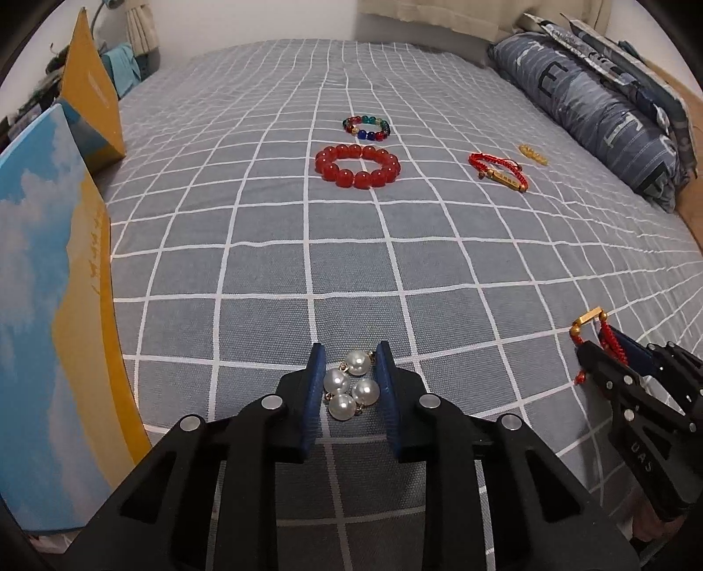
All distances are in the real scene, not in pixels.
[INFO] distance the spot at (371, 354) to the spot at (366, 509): 72 millimetres
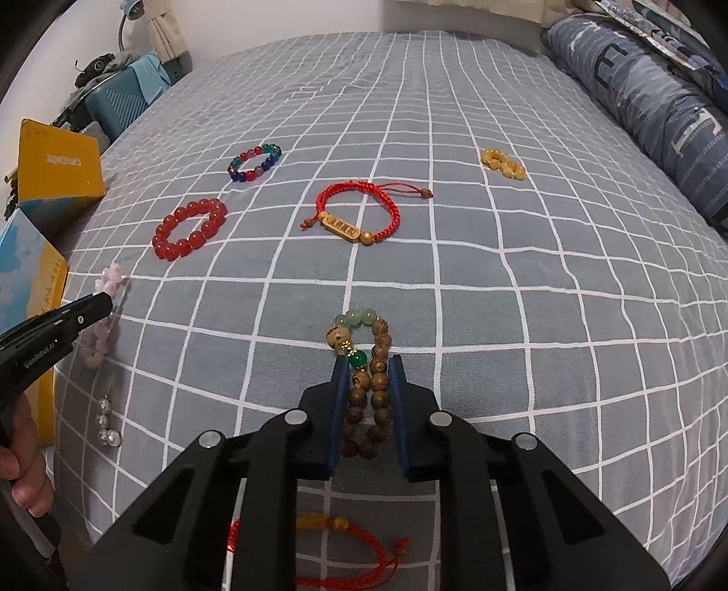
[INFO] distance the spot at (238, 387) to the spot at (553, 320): 182 millimetres
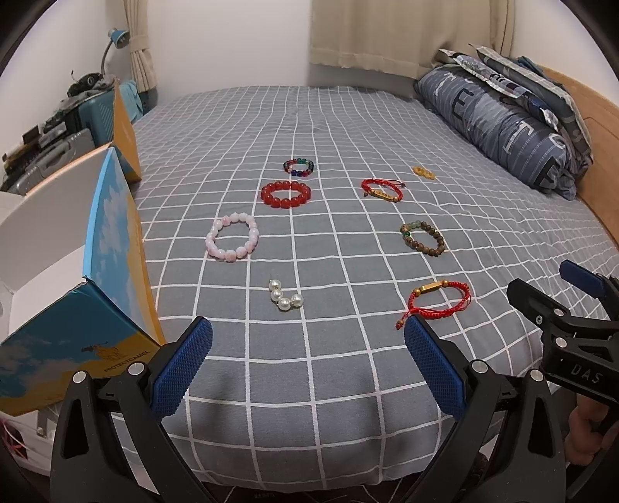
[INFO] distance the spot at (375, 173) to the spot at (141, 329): 423 millimetres
